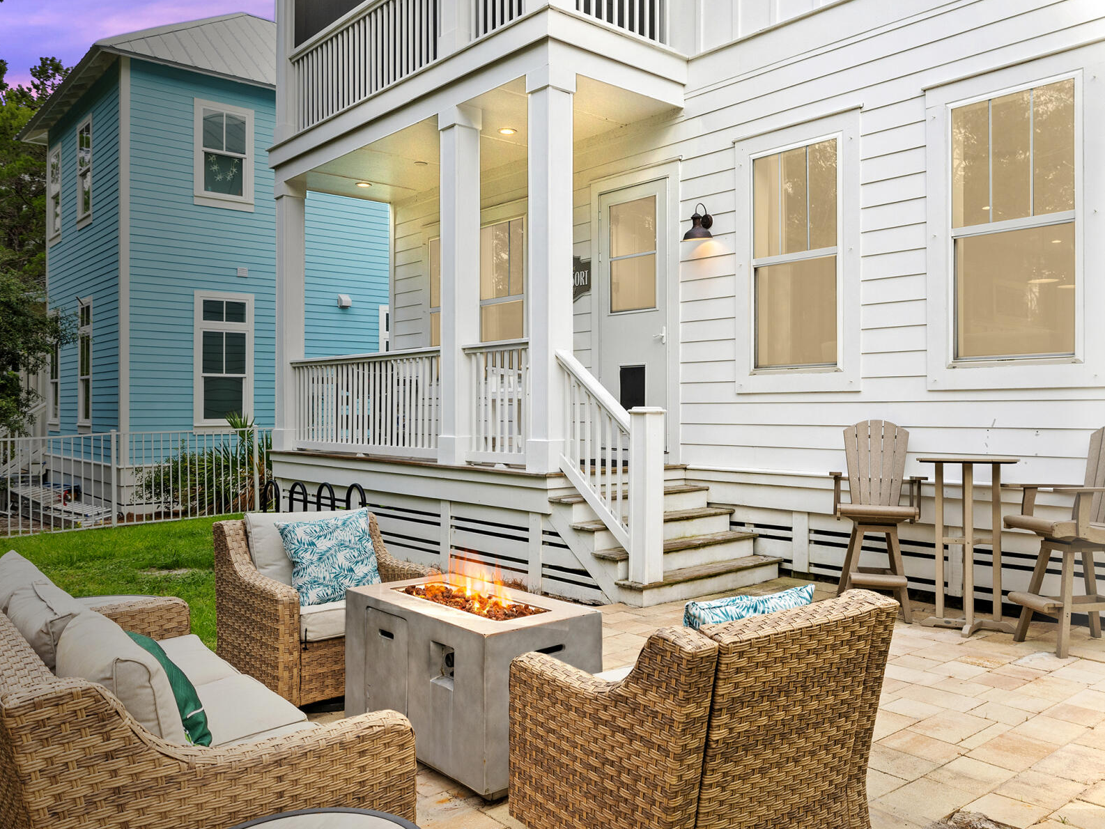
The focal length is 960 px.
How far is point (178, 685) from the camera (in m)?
2.44
